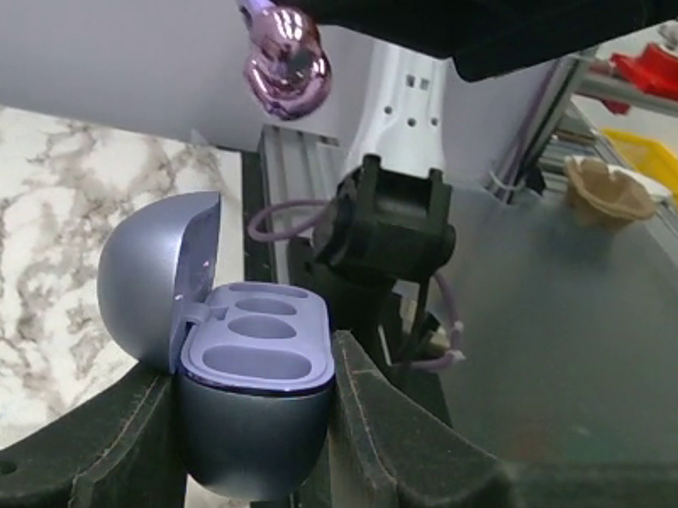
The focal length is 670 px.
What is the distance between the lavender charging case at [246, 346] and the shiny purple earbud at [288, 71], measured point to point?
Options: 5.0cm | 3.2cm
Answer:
5.0cm
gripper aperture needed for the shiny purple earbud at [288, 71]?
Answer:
1.3cm
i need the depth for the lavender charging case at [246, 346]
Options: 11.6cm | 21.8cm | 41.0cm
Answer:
11.6cm
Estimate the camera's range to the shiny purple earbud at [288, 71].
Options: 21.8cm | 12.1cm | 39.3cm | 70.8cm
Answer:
12.1cm
